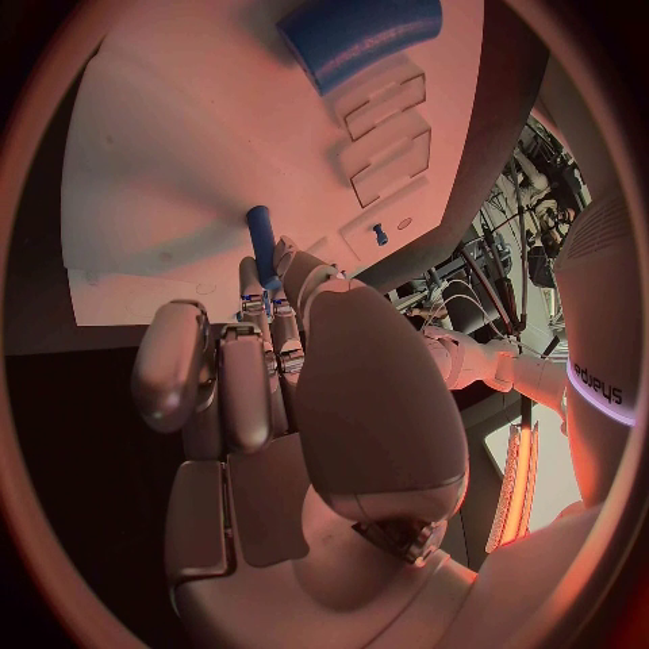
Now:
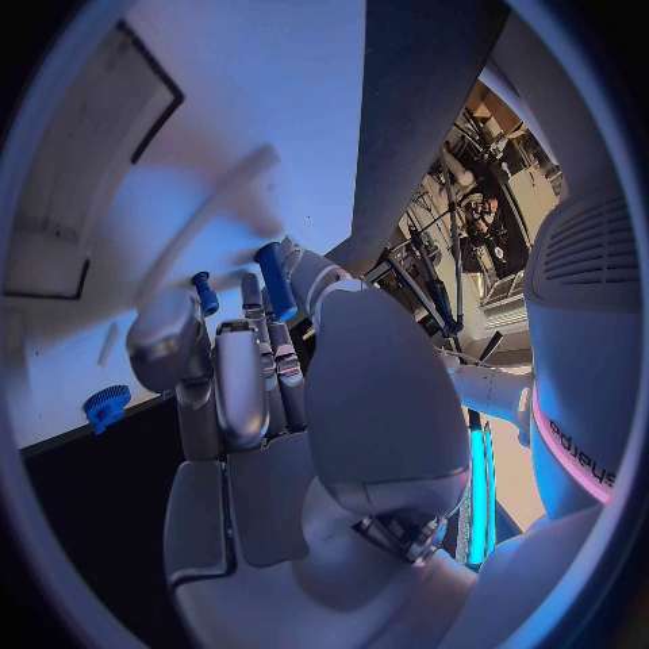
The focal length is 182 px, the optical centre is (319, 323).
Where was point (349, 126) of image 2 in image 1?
[453, 164]
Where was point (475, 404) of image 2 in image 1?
[527, 389]
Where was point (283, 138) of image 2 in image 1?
[429, 170]
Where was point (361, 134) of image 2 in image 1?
[457, 167]
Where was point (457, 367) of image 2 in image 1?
[516, 354]
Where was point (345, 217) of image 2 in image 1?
[441, 210]
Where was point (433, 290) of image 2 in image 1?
[501, 288]
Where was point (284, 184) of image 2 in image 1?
[423, 189]
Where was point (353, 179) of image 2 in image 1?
[450, 188]
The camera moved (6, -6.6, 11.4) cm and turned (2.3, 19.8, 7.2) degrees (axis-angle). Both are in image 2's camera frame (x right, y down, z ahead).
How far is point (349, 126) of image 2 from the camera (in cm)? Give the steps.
In image 1: (453, 164)
Lens distortion: too large to triangulate
Depth by eye ≈ 8.1 cm
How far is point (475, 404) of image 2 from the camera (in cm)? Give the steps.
In image 1: (527, 389)
Lens distortion: too large to triangulate
Depth by eye ≈ 33.0 cm
